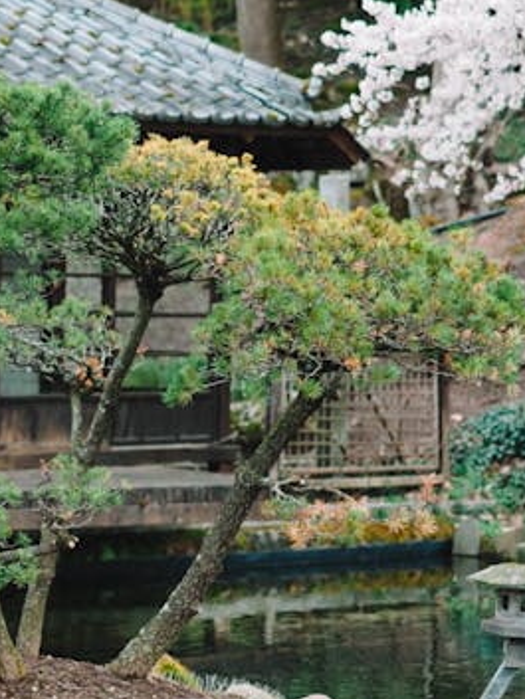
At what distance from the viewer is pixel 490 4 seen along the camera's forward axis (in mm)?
20312

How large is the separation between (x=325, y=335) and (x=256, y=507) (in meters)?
10.6

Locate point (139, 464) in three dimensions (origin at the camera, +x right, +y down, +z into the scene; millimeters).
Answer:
(-1093, 1022, 17312)

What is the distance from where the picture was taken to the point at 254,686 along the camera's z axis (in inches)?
459

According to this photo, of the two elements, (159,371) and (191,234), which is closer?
(191,234)

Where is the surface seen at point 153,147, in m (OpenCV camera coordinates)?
(-0.57, -1.07, 10.22)

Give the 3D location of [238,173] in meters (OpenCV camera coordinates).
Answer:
(-0.13, -0.93, 10.27)

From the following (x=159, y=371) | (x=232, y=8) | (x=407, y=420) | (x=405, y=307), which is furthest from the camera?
(x=232, y=8)

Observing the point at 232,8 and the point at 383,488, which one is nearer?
the point at 383,488

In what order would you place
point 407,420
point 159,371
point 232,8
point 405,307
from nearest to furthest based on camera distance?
point 405,307 < point 159,371 < point 407,420 < point 232,8

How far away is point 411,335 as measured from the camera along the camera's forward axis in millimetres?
10129

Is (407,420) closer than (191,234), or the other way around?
(191,234)

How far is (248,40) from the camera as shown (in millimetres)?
26100

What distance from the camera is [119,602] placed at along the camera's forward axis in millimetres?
17027

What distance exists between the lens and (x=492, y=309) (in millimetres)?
10080

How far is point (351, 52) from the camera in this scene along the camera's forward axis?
20940mm

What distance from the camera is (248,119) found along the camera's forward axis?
645 inches

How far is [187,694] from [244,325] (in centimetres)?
224

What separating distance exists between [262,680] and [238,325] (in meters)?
3.86

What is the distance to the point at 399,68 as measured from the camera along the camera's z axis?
70.3ft

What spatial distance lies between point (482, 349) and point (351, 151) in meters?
7.38

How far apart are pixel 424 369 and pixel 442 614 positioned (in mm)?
6620

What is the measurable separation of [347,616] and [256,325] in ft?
22.8
